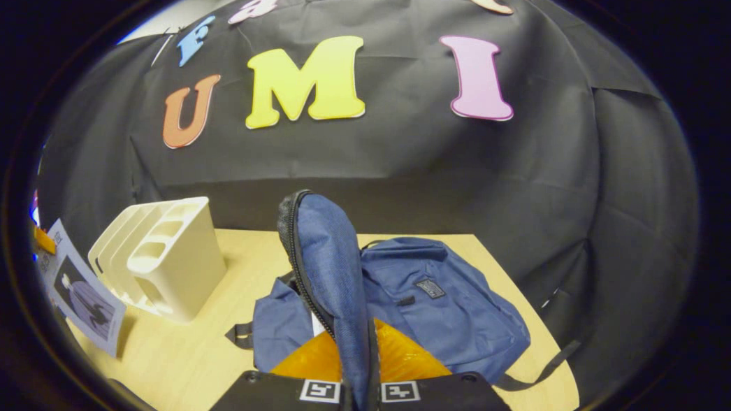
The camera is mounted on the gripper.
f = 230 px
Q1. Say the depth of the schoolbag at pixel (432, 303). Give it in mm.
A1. Maybe 299 mm.

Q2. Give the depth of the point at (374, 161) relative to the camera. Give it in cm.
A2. That's 56.0 cm.

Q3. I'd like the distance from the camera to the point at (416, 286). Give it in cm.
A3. Looks like 34.6 cm.

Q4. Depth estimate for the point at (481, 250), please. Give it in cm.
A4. The camera is 53.8 cm from the point at (481, 250).

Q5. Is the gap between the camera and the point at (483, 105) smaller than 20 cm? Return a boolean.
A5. false

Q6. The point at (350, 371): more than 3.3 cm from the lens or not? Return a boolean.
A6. true

